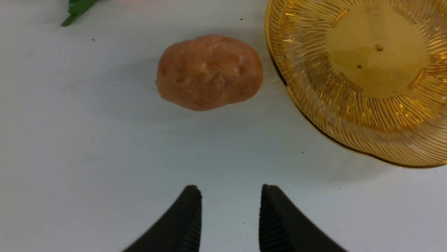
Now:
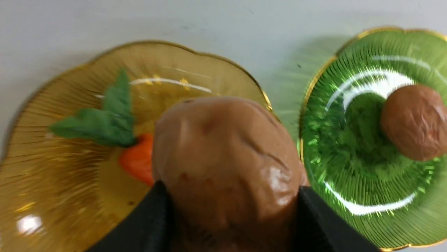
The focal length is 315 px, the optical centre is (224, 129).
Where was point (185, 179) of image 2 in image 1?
moved
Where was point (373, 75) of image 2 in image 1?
out of view
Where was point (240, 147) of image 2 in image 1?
moved
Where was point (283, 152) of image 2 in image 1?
moved
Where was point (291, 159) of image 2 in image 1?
moved
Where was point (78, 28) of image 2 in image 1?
out of view
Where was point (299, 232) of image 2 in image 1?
on the gripper
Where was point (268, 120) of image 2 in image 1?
moved
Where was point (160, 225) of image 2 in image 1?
on the gripper
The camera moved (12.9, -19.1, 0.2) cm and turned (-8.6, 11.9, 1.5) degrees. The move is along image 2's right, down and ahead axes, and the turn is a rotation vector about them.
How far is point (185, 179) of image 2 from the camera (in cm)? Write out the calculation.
Match in image 1: it moved, so can't triangulate
Estimated depth: about 9.9 cm
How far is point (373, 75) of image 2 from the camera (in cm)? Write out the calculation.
Match in image 1: out of view, so can't triangulate
Estimated depth: about 37.6 cm
